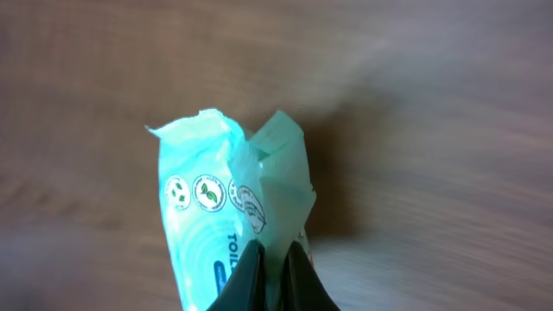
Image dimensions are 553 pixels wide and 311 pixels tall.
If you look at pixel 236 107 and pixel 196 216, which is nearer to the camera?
pixel 196 216

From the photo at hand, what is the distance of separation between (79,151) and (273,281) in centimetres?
21.6

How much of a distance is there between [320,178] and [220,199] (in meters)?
0.078

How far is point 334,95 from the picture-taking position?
0.152m

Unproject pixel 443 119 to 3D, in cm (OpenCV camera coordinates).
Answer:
(8.4, -1.7, 13.7)

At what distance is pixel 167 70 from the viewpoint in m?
0.184

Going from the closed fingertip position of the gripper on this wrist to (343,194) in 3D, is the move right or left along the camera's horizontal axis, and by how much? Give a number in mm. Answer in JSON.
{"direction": "right", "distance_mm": 40}

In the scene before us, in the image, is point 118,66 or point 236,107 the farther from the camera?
point 118,66

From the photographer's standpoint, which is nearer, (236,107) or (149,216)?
(236,107)

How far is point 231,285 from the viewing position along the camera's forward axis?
0.064 m

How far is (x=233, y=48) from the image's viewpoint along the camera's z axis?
167mm

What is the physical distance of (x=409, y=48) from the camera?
0.449 ft

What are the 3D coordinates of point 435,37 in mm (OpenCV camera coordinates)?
(77, -56, 133)

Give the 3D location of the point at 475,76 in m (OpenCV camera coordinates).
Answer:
(0.094, -0.036, 0.130)

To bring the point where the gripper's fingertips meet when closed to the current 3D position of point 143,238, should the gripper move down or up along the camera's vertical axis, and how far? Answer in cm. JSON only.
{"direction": "down", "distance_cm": 3.0}

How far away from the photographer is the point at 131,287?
0.744 ft

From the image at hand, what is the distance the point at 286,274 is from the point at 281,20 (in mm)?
133

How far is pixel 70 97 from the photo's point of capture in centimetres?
21.7

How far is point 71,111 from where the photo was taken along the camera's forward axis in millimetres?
219

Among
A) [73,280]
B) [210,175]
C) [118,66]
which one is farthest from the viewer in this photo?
[73,280]

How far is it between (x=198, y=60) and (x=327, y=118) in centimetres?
8.9

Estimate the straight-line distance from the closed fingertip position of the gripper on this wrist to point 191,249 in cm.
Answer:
3.2

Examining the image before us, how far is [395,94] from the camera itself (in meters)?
0.142

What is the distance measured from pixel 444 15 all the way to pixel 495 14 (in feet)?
0.066

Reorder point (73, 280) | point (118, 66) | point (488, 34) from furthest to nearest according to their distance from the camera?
1. point (73, 280)
2. point (118, 66)
3. point (488, 34)

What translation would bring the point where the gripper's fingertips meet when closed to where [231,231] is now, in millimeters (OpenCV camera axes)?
(-15, -8, 2)

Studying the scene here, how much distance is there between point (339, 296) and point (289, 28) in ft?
0.524
